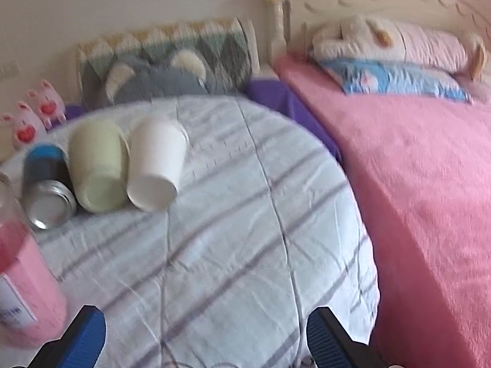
[request] Which side of the blue-and-black flask seen at (x=46, y=185) is the inner side, facing the white cup seen at (x=156, y=167), in the image, right or left?
[reply] right
[request] Which would survive longer if the image were gradually cropped from the right: the white cup seen at (x=156, y=167) or the blue-and-black flask seen at (x=46, y=185)?
[reply] the blue-and-black flask
